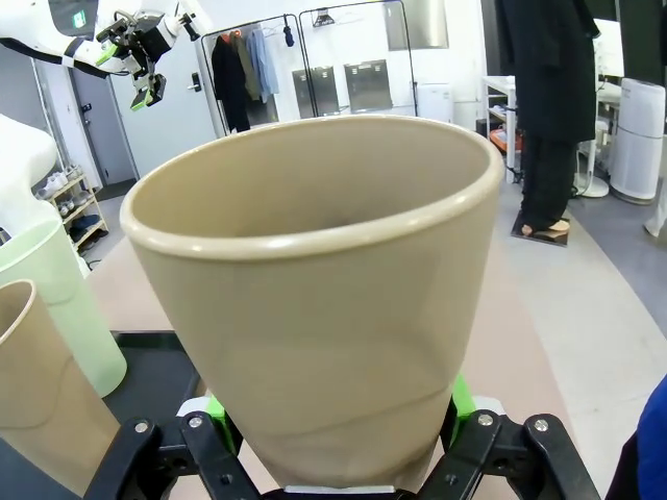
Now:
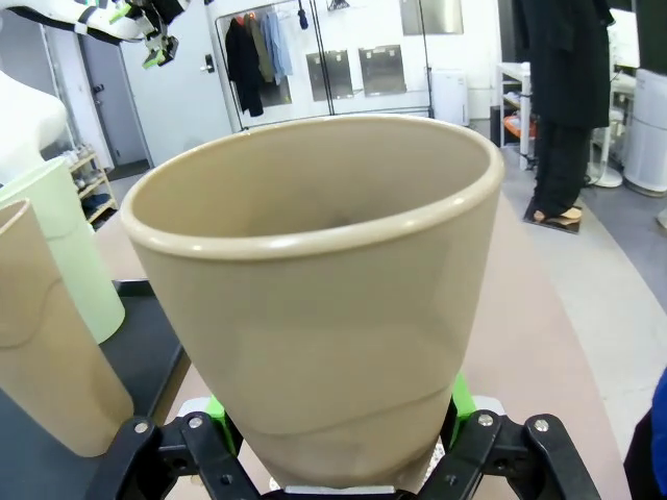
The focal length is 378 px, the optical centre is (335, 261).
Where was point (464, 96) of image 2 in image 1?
[450, 110]
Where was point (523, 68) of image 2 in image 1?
[508, 81]
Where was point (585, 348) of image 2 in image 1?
[576, 361]
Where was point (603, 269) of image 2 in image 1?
[593, 280]
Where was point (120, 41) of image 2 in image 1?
[107, 74]
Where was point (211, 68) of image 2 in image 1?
[197, 86]
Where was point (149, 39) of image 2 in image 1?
[136, 78]
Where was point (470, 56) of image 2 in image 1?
[455, 70]
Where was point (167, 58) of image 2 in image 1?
[155, 99]
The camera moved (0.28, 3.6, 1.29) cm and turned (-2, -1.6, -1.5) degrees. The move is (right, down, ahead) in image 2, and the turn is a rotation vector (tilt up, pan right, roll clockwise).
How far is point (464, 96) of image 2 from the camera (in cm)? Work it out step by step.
In image 1: (450, 110)
Lens distortion: too large to triangulate
Depth by eye ≈ 328.8 cm
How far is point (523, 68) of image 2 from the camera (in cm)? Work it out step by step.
In image 1: (508, 81)
Lens distortion: too large to triangulate
Depth by eye ≈ 230.5 cm
